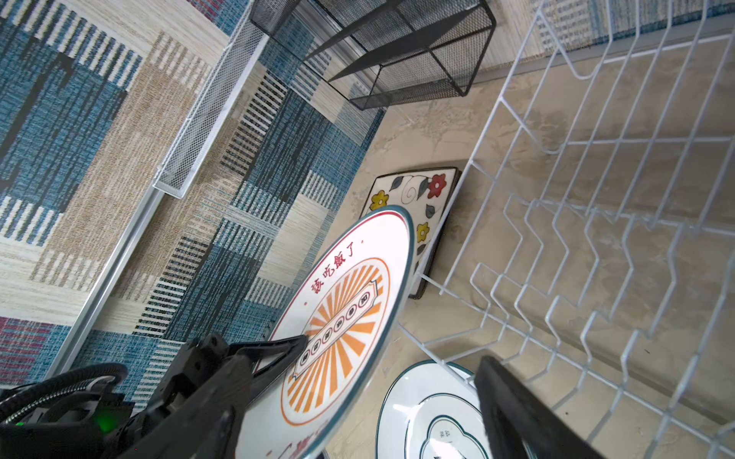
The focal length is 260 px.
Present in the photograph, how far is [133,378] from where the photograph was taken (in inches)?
24.75

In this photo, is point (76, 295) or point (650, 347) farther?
point (76, 295)

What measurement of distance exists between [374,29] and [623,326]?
0.635 meters

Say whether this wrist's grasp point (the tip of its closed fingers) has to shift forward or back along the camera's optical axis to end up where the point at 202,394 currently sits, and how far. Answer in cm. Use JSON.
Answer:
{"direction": "back", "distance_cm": 2.0}

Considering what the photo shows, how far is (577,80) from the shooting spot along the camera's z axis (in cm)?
37.0

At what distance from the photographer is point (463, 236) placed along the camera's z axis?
41.0 cm

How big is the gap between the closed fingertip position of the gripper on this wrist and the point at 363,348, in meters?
0.063

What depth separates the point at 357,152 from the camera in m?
0.809

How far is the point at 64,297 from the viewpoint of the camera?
0.529m

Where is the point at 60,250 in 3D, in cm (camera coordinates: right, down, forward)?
(-60.0, 4.4, 51.0)

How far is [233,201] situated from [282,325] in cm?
48.2

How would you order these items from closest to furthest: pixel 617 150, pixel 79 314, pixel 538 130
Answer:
pixel 617 150 → pixel 538 130 → pixel 79 314

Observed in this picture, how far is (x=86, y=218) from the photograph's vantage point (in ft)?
1.707

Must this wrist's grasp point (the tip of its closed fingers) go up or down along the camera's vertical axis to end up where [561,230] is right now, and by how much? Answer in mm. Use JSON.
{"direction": "up", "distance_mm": 45}

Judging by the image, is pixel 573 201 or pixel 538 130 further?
pixel 538 130

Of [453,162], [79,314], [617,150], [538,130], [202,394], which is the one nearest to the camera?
[202,394]

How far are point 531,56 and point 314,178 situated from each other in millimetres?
552

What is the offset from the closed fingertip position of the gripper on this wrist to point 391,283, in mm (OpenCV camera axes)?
(19, -15, 77)

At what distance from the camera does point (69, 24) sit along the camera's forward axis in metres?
0.453

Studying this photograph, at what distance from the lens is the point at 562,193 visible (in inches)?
12.93

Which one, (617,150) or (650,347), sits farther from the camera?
(617,150)

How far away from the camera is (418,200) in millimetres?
466

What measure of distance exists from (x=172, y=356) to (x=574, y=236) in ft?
2.872

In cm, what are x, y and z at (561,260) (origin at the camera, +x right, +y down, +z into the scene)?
(23.3, 3.7, 30.4)

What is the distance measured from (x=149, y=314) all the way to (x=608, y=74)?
96.4cm

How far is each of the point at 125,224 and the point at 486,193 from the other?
28.48 inches

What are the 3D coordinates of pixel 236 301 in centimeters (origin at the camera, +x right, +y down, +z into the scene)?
(-35.5, 19.7, 72.0)
